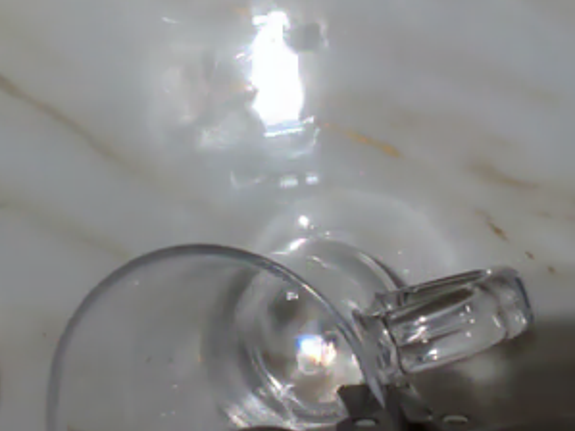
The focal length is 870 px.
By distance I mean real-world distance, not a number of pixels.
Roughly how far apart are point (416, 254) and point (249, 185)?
8.1 cm

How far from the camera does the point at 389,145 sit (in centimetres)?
38.7

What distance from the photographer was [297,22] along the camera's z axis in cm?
38.9

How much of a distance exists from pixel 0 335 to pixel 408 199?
0.202 metres

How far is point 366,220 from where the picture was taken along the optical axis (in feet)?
1.279

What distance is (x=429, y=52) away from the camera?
1.260 ft

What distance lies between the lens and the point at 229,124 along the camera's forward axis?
1.291ft

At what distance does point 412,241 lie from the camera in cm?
38.8

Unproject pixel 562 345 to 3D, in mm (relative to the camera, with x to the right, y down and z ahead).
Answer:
(118, 56, 384)

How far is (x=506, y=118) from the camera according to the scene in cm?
38.2

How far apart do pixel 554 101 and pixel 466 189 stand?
52 millimetres

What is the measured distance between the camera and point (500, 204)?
1.260ft

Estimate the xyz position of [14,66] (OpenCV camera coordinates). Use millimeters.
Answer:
(-128, -70, 402)

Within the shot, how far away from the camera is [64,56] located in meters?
0.399

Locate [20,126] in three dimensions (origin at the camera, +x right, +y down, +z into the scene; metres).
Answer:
(-0.126, -0.042, 0.403)

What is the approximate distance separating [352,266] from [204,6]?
13.5 centimetres

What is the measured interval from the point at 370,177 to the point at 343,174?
12mm
